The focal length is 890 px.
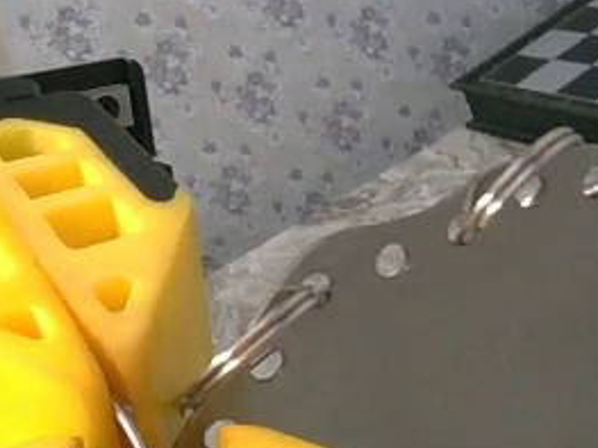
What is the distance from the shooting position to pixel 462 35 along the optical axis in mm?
830

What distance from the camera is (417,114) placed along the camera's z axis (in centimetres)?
84.0

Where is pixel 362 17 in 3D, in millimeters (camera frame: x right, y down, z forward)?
(55, -182, 788)

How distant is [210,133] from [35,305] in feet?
2.228

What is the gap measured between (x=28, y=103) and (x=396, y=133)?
0.708m

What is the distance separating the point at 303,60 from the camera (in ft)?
2.564

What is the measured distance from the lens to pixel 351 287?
0.109 meters

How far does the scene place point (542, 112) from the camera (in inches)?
27.36

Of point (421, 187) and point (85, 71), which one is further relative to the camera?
point (421, 187)

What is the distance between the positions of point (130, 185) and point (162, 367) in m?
0.033

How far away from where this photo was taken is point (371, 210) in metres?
0.743

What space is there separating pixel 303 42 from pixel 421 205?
178 mm

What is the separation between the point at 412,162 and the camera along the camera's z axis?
0.780 meters

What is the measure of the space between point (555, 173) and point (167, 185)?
2.03 inches

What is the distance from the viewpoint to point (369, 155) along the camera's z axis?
0.836 meters

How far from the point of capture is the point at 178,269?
112 millimetres

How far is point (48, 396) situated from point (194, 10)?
26.33 inches

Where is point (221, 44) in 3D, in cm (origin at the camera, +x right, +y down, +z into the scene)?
(-6.6, -15.3, 74.8)

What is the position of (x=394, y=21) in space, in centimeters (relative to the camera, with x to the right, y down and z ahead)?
(8.3, -18.0, 80.1)
